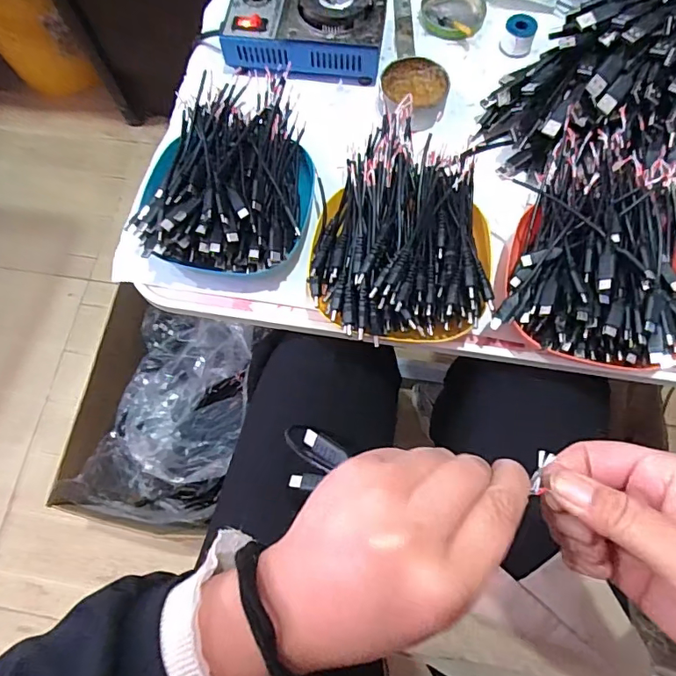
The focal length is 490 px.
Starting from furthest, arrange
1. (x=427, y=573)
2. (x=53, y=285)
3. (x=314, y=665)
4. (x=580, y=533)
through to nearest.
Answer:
1. (x=53, y=285)
2. (x=580, y=533)
3. (x=314, y=665)
4. (x=427, y=573)

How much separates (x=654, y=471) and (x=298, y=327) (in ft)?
0.870

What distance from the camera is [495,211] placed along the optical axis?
1.442ft

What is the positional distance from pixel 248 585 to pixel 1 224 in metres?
1.165

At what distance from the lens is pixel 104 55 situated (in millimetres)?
972

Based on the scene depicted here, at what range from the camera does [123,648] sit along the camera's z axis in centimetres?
22.5

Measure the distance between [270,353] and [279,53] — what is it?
0.283m

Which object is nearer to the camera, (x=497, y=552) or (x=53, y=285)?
(x=497, y=552)

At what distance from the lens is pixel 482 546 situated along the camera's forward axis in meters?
0.187

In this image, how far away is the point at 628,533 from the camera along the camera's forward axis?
20.3 cm

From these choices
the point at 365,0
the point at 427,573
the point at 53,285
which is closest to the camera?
the point at 427,573

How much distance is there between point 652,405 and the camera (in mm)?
562

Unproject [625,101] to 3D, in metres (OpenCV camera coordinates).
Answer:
(0.228, -0.187, 0.390)

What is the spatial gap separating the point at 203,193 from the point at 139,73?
34.31 inches

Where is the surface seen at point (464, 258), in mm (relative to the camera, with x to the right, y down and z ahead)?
(91, -57, 352)

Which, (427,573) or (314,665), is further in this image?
(314,665)

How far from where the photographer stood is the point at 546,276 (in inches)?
14.04

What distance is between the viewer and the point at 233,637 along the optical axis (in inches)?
8.78

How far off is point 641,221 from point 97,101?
1304 mm

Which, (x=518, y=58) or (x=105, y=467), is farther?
(x=105, y=467)

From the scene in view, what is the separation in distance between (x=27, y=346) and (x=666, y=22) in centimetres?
109.1

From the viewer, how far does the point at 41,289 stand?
0.997m

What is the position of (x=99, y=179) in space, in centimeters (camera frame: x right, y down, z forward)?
(-51.8, -34.4, 107.0)
